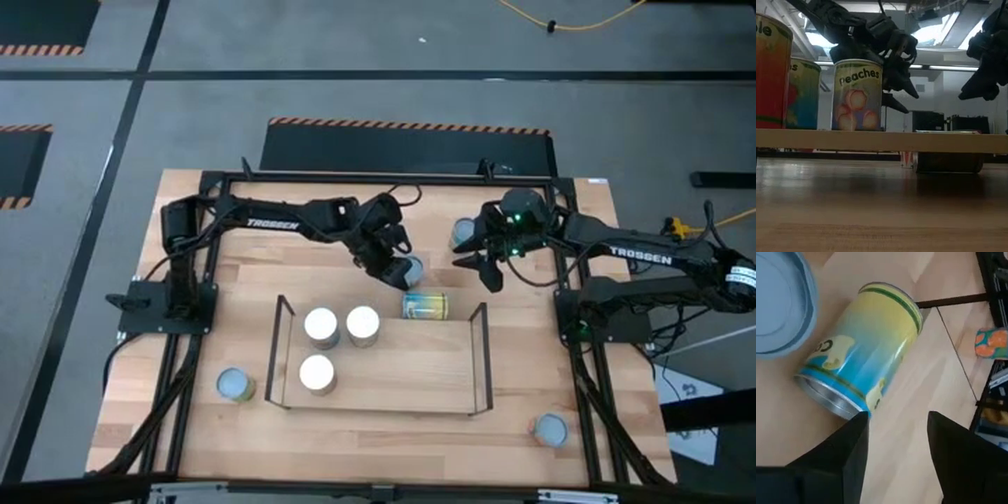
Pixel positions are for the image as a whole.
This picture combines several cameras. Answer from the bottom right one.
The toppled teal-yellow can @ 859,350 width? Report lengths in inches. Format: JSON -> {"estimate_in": 2.2}
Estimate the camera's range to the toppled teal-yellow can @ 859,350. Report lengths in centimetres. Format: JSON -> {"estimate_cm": 15.8}
